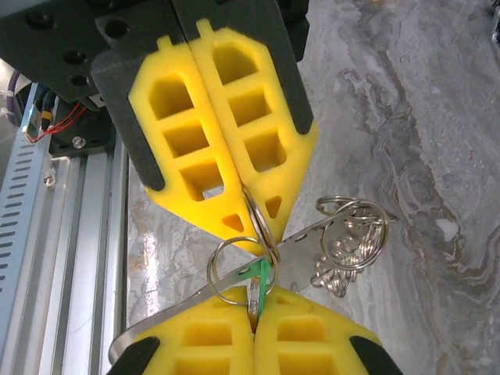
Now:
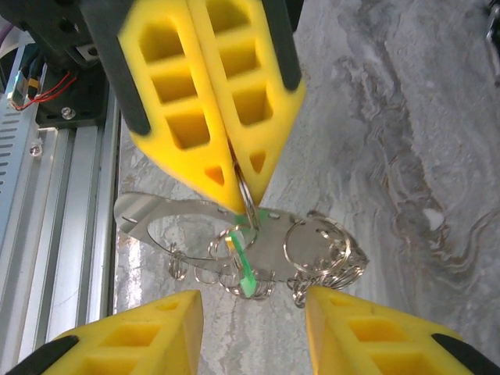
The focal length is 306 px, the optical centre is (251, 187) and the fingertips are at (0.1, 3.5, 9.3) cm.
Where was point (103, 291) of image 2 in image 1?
[116, 317]
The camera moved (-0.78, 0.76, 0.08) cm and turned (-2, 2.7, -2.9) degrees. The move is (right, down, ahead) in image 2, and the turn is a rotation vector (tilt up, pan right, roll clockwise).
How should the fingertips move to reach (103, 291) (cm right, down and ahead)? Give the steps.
Same point in image 1: (116, 317)
Lens distortion: small
Without the rotation = (116, 317) rotated by (2, -2.7, 2.9) degrees = (94, 300)
Parallax in x = 94 - 103 = -9 px, too small to triangulate
Depth: about 25.0 cm
Right of the camera = (x - centre x) * depth / focal length = (103 - 251) * 25.0 / 306 = -12.1 cm
Down from the camera = (y - centre y) * depth / focal length = (291 - 187) * 25.0 / 306 = 8.5 cm
Offset = (right, down, depth) - fingertips = (-12.1, 8.5, 25.0) - (0.1, 3.5, 9.3) = (-12.2, 5.0, 15.7) cm
Between the fingers? no
